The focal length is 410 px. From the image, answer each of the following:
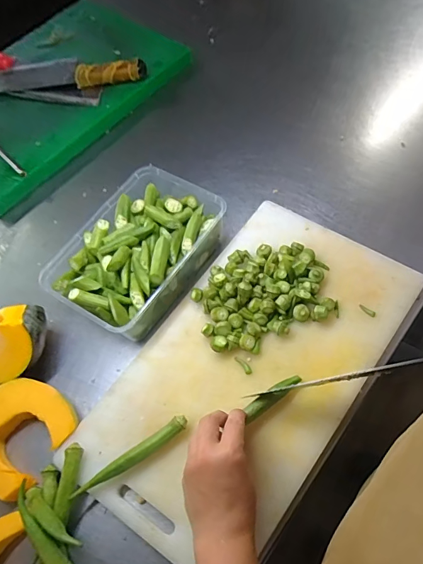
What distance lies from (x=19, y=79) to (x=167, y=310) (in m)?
0.55

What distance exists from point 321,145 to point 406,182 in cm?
15.0

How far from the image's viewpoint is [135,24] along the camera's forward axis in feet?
2.96

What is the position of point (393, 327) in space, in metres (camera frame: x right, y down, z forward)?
(0.223, 0.057, 0.472)

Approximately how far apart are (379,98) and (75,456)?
0.72 m

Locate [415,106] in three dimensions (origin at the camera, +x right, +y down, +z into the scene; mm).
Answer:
(339, -282, 691)

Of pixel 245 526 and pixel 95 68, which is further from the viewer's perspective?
pixel 95 68

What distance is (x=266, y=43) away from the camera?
89.2cm

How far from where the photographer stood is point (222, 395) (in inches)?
18.42

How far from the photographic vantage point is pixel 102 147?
2.452ft

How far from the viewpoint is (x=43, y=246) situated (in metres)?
0.67

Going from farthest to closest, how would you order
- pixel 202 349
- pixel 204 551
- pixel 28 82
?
pixel 28 82 → pixel 202 349 → pixel 204 551

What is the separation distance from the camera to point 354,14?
866mm

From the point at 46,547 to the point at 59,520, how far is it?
0.088ft

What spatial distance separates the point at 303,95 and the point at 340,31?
0.606 feet

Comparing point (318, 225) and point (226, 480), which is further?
point (318, 225)

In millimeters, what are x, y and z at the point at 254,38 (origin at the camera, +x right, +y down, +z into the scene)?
(96, -474, 907)

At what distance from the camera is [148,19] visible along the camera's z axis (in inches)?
36.02

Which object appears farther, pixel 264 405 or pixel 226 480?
pixel 264 405

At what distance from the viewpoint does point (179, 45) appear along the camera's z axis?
86.3 cm

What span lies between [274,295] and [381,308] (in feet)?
0.44

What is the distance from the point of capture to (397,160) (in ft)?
2.08

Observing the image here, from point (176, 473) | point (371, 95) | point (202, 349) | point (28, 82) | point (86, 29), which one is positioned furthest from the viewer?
point (86, 29)
